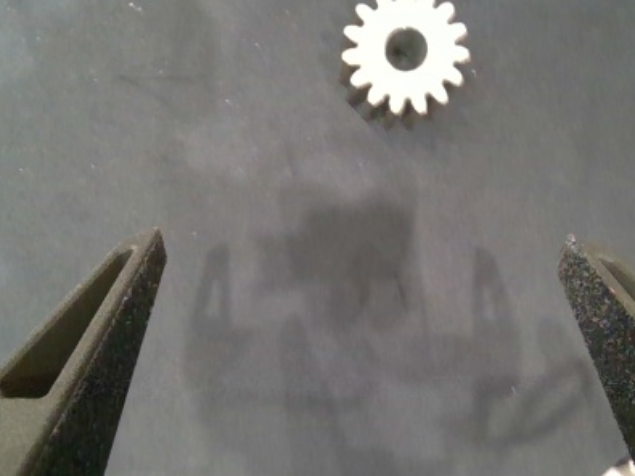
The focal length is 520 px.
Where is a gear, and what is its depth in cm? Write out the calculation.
Pixel: (405, 55)
Endpoints: (348, 49), (467, 49)
Apparent size = 467 - 348 = 119 px
Physical size ≈ 4.0 cm
Distance = focal length * physical size / apparent size = 520 * 4.0 / 119 = 17.5 cm
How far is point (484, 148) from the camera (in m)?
0.200
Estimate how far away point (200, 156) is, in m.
0.196
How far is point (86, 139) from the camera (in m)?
0.194
